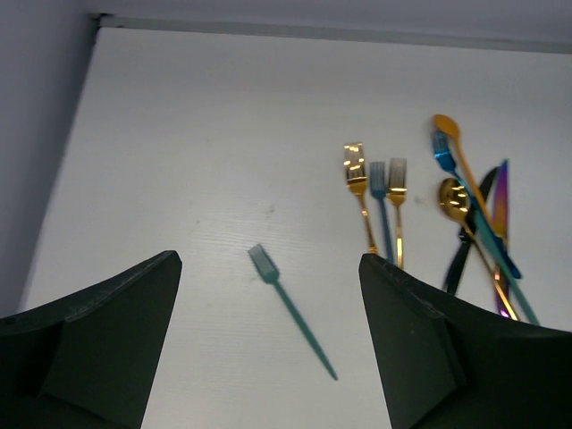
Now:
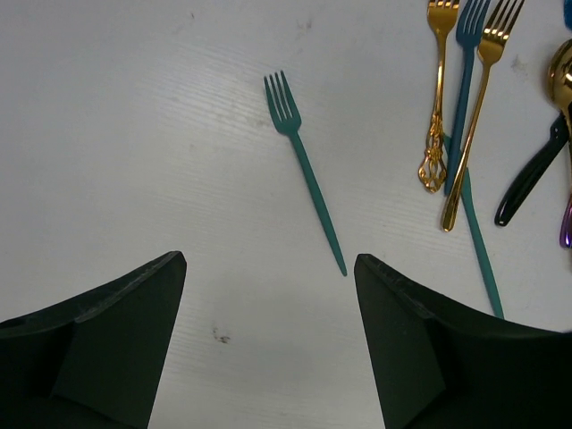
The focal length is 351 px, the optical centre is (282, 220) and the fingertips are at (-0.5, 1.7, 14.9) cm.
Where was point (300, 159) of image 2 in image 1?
[284, 298]
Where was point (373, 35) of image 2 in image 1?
[314, 206]
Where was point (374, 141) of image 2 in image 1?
[333, 274]
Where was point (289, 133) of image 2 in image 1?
[272, 282]
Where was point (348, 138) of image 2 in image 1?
[314, 276]
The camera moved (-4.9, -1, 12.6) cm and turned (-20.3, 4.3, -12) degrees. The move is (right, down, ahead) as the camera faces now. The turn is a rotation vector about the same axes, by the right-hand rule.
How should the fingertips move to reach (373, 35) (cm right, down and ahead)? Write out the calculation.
In image 1: (314, 206)
Lens distortion: small
Corrected for the turn = (314, 206) rotated by (20.3, -4.3, 12) degrees = (305, 80)
Shift in x = 305 - 373 = -68 px
Pixels from centre = 305 - 282 = 23 px
Depth = (focal length · move right - pixels from centre · move ahead) / shift = (351 · (-4.9) - 23 · 12.6) / (-68) = (-1719.9 - 289.8) / (-68) = -2009.7 / (-68) = 29.6 cm
Right of the camera ≈ 7.7 cm
Down from the camera ≈ -15.8 cm
From the fingertips = (right, down, depth) - fingertips = (7.7, -15.8, 29.6) - (-0.5, 1.7, 14.9) = (8.2, -17.5, 14.7) cm
Would closing now pinch that exact spot? no
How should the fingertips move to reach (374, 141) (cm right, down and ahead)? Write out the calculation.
In image 1: (333, 274)
Lens distortion: small
Corrected for the turn = (333, 274) rotated by (20.3, -4.3, 12) degrees = (307, 156)
Shift in x = 307 - 374 = -67 px
Pixels from centre = 307 - 282 = 25 px
Depth = (focal length · move right - pixels from centre · move ahead) / shift = (351 · (-4.9) - 25 · 12.6) / (-67) = (-1719.9 - 315) / (-67) = -2034.9 / (-67) = 30.4 cm
Right of the camera = (x - centre x) · depth / focal length = (374 - 282) · 30.4 / 351 = 8.0 cm
Down from the camera = (y - centre y) · depth / focal length = (141 - 220) · 30.4 / 351 = -6.8 cm
From the fingertips = (right, down, depth) - fingertips = (8.0, -6.8, 30.4) - (-0.5, 1.7, 14.9) = (8.5, -8.5, 15.5) cm
Would closing now pinch that exact spot? no
